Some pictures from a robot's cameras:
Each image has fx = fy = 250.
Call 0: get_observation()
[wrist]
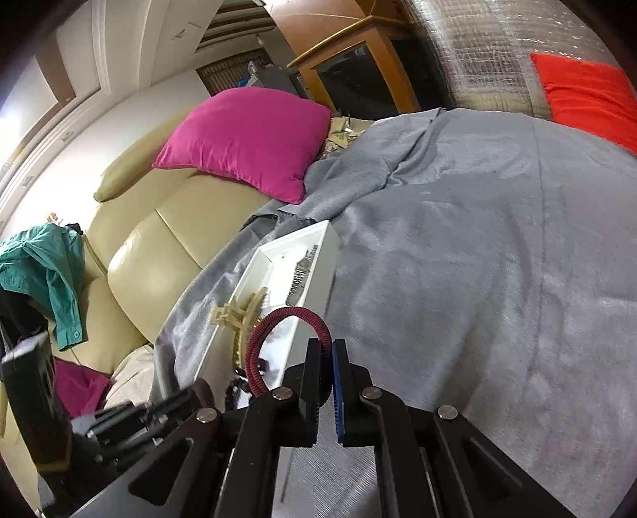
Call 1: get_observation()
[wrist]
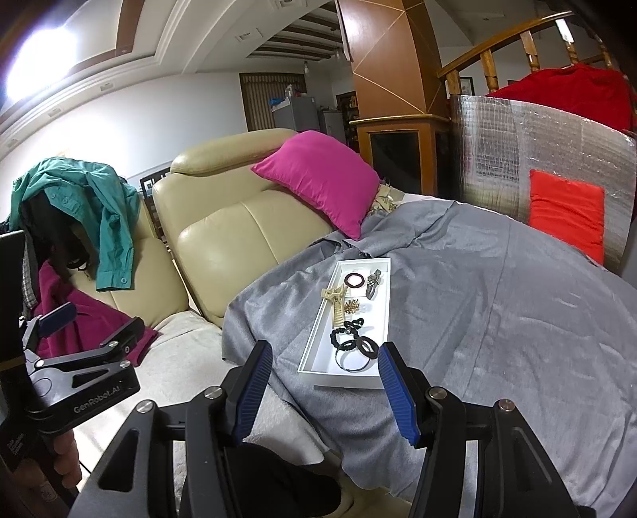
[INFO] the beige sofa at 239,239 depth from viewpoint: 65 centimeters
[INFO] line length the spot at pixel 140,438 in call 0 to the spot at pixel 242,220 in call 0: 48 centimeters
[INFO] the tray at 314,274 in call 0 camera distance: 27 centimeters
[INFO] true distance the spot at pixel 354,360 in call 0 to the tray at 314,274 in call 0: 10 centimeters
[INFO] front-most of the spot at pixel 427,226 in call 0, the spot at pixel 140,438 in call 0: the spot at pixel 140,438 in call 0
